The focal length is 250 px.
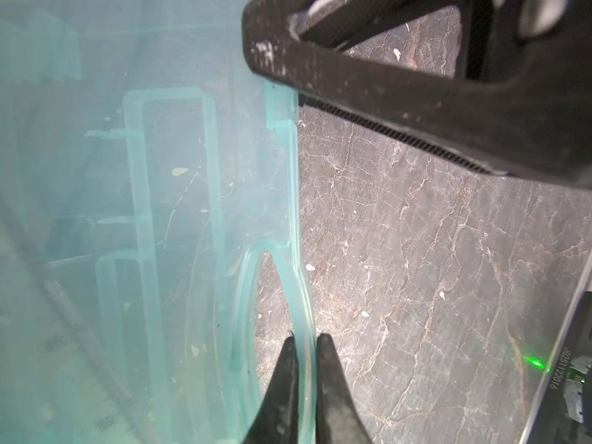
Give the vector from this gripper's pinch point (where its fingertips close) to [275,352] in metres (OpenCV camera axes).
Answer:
(-0.017, 0.033, 0.070)

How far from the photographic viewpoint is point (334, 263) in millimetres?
183

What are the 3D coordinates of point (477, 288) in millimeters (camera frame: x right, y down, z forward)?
(169, 58, 226)

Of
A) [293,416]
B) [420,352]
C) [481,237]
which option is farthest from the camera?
[481,237]

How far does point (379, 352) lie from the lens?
0.626 ft

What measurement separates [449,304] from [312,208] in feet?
0.489

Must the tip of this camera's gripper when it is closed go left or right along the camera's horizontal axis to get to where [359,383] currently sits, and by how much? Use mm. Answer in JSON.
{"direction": "right", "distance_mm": 43}

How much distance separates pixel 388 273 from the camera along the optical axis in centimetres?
19.7

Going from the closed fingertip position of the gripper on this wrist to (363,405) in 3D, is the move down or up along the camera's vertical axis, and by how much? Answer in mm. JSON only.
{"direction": "down", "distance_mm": 79}

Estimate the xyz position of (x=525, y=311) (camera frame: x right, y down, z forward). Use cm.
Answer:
(23.3, 8.5, 24.4)

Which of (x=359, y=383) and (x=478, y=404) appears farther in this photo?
(x=478, y=404)

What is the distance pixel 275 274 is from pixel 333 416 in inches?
4.28

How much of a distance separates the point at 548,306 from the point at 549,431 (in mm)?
109

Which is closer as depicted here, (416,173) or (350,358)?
(350,358)

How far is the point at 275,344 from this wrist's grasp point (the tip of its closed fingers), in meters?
0.078

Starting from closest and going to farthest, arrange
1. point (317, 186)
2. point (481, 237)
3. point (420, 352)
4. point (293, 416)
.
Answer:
point (293, 416) < point (317, 186) < point (420, 352) < point (481, 237)

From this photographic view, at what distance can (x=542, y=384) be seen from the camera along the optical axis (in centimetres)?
24.5

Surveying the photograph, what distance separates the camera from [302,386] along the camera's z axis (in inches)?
3.16

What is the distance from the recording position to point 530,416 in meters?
0.237

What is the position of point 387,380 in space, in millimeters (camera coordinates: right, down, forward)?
(71, 114, 192)

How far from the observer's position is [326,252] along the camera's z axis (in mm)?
182

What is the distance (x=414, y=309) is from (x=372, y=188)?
0.329 ft

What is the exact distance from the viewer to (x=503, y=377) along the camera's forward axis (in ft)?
0.754

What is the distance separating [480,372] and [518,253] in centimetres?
11.8

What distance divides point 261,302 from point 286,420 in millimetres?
105

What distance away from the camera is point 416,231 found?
0.208 metres
